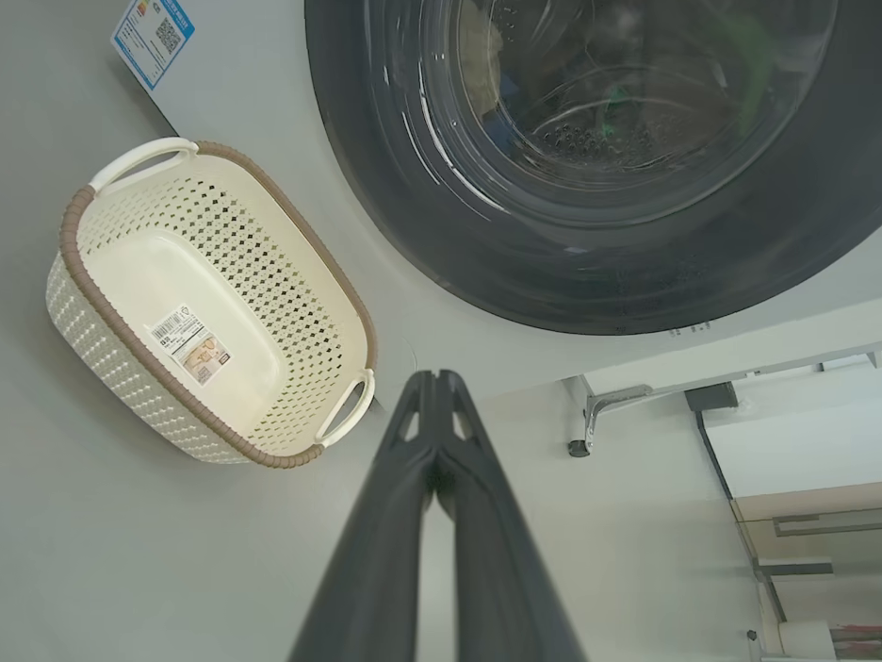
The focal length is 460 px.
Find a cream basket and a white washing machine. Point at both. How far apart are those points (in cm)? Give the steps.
Cream basket: at (205, 307), depth ~ 54.9 cm
White washing machine: at (666, 190), depth ~ 41.5 cm
Gap in the image plane ~ 49.3 cm
Depth gap = 54.9 - 41.5 = 13.4 cm
Total distance = sqrt(gap in the image plane**2 + depth gap**2) = sqrt(49.3**2 + 13.4**2) = 51.1 cm
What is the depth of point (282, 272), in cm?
54.5
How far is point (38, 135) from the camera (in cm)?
46.7
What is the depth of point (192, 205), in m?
0.498
